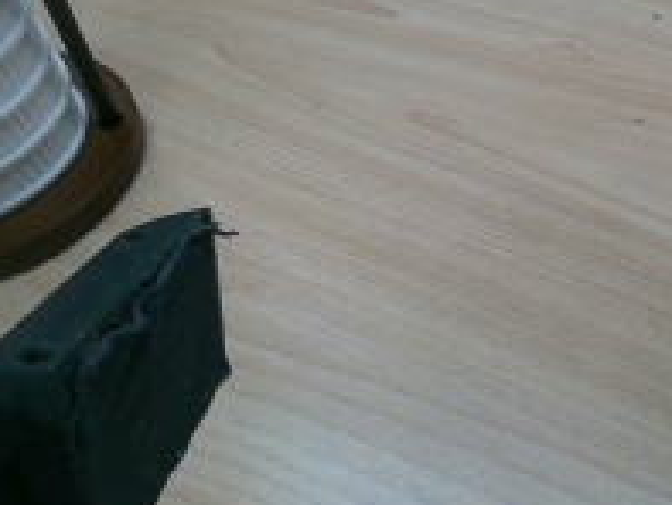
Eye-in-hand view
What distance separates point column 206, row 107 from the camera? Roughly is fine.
Maybe 29 centimetres.
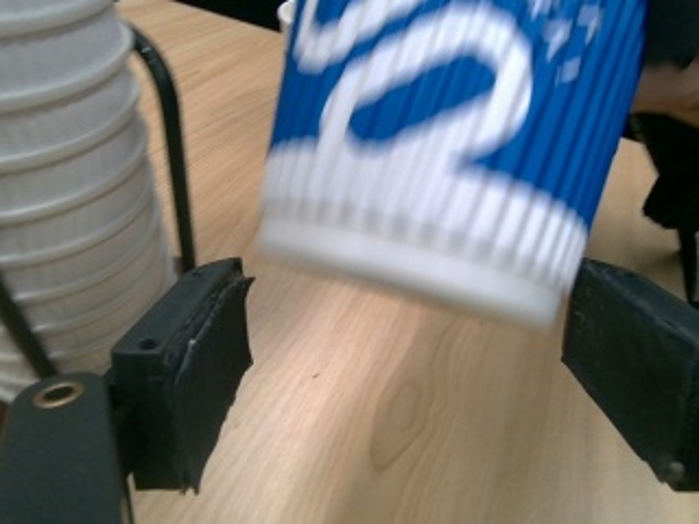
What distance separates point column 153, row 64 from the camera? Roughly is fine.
Maybe 15 centimetres.
